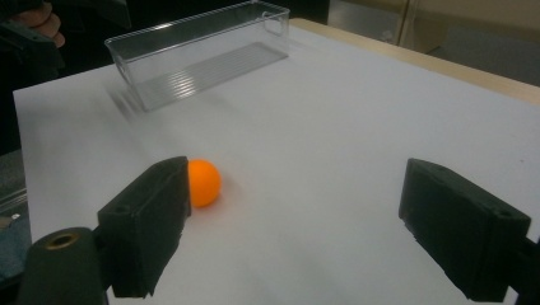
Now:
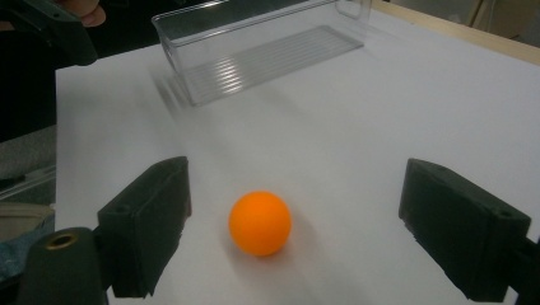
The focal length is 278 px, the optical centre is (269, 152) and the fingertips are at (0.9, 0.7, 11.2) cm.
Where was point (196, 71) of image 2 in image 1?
[147, 84]
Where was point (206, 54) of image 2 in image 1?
[155, 69]
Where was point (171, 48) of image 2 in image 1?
[123, 65]
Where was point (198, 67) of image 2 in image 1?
[148, 81]
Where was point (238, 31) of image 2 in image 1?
[180, 48]
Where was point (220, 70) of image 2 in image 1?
[168, 82]
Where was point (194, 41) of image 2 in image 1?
[142, 57]
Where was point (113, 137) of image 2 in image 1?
[76, 142]
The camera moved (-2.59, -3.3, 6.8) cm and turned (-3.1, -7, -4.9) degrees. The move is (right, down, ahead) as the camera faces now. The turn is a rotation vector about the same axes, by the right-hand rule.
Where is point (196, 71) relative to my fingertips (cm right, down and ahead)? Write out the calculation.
Match in image 1: (147, 84)
Lens distortion: small
With the camera's turn undone = (147, 84) rotated by (3.1, 7, 4.9) degrees = (191, 63)
Disparity in y = 63 - 71 = -8 px, too small to triangulate
Estimated depth ~ 28.8 cm
Right of the camera = (x - centre x) * depth / focal length = (196 - 269) * 28.8 / 278 = -7.6 cm
Down from the camera = (y - centre y) * depth / focal length = (71 - 152) * 28.8 / 278 = -8.4 cm
From the fingertips = (right, down, depth) - fingertips = (-7.6, -8.4, 28.8) - (0.9, 0.7, 11.2) = (-8.5, -9.1, 17.6) cm
Between the fingers? no
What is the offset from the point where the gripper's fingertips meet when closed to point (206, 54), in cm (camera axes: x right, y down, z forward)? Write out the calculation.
Match in image 1: (155, 69)
Lens distortion: small
With the camera's turn undone = (155, 69) rotated by (3.1, 7, 4.9) degrees = (199, 48)
Disparity in x = 199 - 206 = -7 px, too small to triangulate
Estimated depth ~ 28.3 cm
Right of the camera = (x - centre x) * depth / focal length = (206 - 269) * 28.3 / 278 = -6.4 cm
Down from the camera = (y - centre y) * depth / focal length = (54 - 152) * 28.3 / 278 = -10.0 cm
From the fingertips = (right, down, depth) - fingertips = (-6.4, -10.0, 28.3) - (0.9, 0.7, 11.2) = (-7.3, -10.7, 17.1) cm
Between the fingers? no
